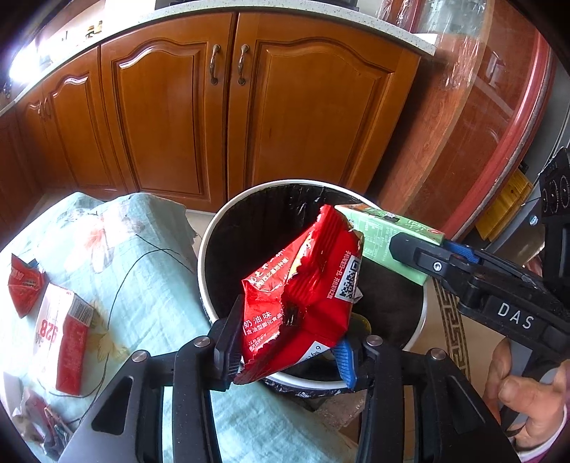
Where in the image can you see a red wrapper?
(23,285)

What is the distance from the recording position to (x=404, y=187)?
0.60m

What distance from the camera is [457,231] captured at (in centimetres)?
33.7

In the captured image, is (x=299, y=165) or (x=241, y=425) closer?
(x=241, y=425)

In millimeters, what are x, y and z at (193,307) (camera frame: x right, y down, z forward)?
(-75, 50, 159)

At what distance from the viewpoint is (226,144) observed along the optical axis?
0.57 m

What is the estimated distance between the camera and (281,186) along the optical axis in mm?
229

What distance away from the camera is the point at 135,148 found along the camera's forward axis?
22.14 inches

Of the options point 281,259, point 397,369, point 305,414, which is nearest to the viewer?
point 397,369

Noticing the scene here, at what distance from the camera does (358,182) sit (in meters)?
0.65

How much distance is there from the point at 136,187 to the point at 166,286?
75.5 cm

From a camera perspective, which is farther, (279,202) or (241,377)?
(279,202)

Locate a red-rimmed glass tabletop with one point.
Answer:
(499,160)

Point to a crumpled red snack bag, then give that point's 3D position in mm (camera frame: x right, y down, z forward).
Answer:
[306, 285], at (6, 15, 79)

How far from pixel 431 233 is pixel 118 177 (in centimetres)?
94.8

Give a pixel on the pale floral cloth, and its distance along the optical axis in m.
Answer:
[143, 271], 0.162 m

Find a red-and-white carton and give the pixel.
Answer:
(64,338)

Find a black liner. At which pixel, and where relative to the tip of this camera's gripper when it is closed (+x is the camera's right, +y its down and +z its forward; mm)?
[207,256], offset (-62, -25, 31)

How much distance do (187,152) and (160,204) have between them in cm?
42.5

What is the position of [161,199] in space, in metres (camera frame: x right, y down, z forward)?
(-0.175, -0.062, 0.269)

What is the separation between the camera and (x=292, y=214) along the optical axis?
250 mm

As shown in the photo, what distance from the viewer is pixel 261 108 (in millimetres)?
490

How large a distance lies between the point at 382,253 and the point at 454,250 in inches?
2.53
